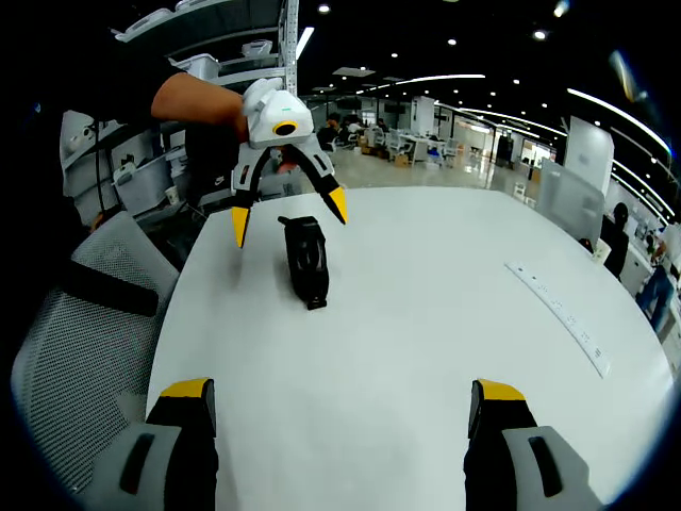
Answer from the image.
Operator: What is the true 3D distance from the surface at (452, 126) to the surface at (430, 159)?
[A] 605 centimeters
[B] 172 centimeters
[C] 322 centimeters
Robot: B
Operator: Give me the range from the camera to the surface at (293, 368).
[A] 20 centimeters
[B] 10 centimeters
Robot: A
Operator: Is it the surface at (291, 133) or the surface at (452, 126) that's farther from the camera?
[A] the surface at (452, 126)
[B] the surface at (291, 133)
Robot: A
Operator: Find the depth of the surface at (378, 170).
[A] 708 centimeters
[B] 361 centimeters
Robot: B
Operator: I need to know which of the surface at (430, 159) and the surface at (215, 105) is farther from the camera.
[A] the surface at (430, 159)
[B] the surface at (215, 105)
Robot: A
Operator: How far do you reckon the surface at (293, 368) is from the surface at (378, 170)?
[A] 186 centimeters
[B] 828 centimeters
[C] 392 centimeters
Robot: C
Operator: If I'm looking through this camera, how far away is the surface at (407, 393)?
[A] 18 centimeters
[B] 35 centimeters
[C] 131 centimeters
[D] 68 centimeters
Robot: A
